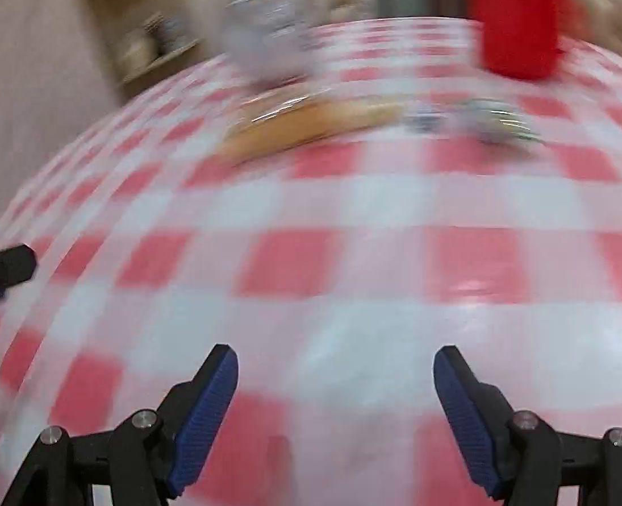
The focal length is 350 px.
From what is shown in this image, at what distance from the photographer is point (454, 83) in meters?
0.357

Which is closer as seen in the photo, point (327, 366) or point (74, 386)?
point (327, 366)

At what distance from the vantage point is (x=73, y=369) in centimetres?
18.7

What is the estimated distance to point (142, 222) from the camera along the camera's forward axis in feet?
0.942

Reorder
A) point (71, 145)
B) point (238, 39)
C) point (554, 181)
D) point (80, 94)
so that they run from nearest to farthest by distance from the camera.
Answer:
point (554, 181) → point (238, 39) → point (71, 145) → point (80, 94)

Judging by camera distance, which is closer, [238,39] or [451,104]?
[451,104]

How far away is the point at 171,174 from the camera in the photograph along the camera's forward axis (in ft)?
1.107

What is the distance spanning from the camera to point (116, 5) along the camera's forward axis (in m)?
0.876

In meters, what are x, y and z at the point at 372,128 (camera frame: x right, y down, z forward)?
(0.056, -0.115, 0.305)

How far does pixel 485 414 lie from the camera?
0.072 m

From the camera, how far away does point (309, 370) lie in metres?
0.155

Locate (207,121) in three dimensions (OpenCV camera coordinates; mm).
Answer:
(-137, -172, 424)

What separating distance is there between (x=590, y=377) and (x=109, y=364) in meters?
0.261

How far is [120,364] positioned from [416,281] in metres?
0.179

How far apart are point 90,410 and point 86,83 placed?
1.043 m

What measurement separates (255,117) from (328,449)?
24.8 centimetres

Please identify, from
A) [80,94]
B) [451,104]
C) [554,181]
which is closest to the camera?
[554,181]

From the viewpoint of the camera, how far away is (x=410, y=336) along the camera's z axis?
0.155 m

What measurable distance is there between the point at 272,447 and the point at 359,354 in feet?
0.192

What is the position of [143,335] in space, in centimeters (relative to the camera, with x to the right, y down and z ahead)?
(-10.4, 5.0, 19.4)

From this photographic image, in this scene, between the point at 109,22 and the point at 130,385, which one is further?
the point at 109,22

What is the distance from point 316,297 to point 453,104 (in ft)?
0.852

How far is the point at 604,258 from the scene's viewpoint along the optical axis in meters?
0.151
